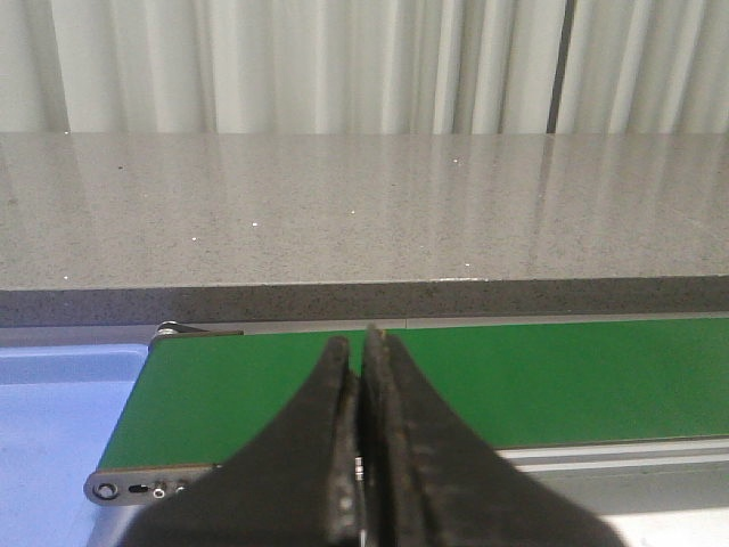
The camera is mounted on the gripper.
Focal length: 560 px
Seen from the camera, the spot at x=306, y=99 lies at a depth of 112.4 cm.
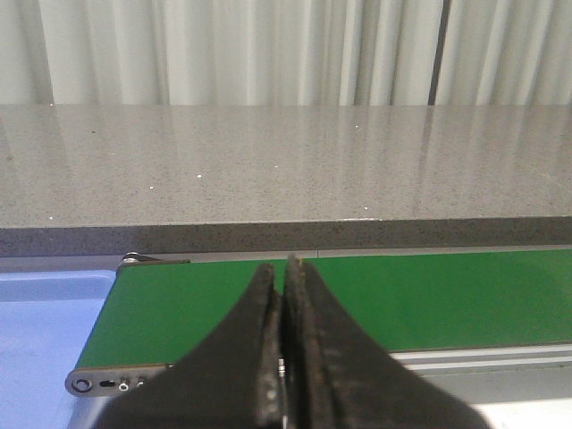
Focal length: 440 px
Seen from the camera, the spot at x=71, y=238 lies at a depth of 52.9 cm.
